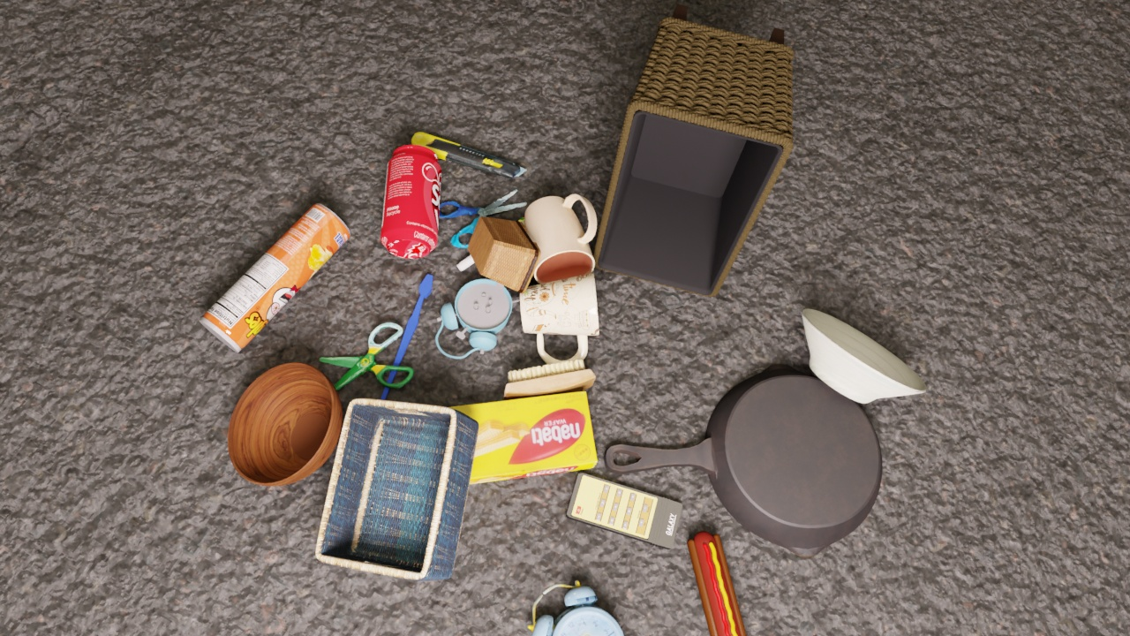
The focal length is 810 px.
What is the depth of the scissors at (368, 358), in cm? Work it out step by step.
Edge pixels: (319, 358), (413, 375)
Physical size across the line of sight ≈ 12.2 cm
Apparent size = sqrt((413 - 319)^2 + (375 - 358)^2) = 96 px
Depth = focal length * physical size / apparent size = 810 * 12.2 / 96 = 102.9 cm
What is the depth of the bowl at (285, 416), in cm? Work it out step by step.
Edge pixels: (285, 363), (285, 484)
Physical size across the line of sight ≈ 14.5 cm
Apparent size = 484 - 363 = 121 px
Depth = focal length * physical size / apparent size = 810 * 14.5 / 121 = 97.1 cm
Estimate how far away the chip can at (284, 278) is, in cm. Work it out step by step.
Edge pixels: (336, 214), (217, 337)
Physical size across the line of sight ≈ 22.2 cm
Apparent size = sqrt((336 - 217)^2 + (337 - 214)^2) = 171 px
Depth = focal length * physical size / apparent size = 810 * 22.2 / 171 = 105.2 cm
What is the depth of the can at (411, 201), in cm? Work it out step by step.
Edge pixels: (413, 144), (406, 259)
Physical size across the line of sight ≈ 15.5 cm
Apparent size = sqrt((413 - 406)^2 + (259 - 144)^2) = 115 px
Depth = focal length * physical size / apparent size = 810 * 15.5 / 115 = 109.2 cm
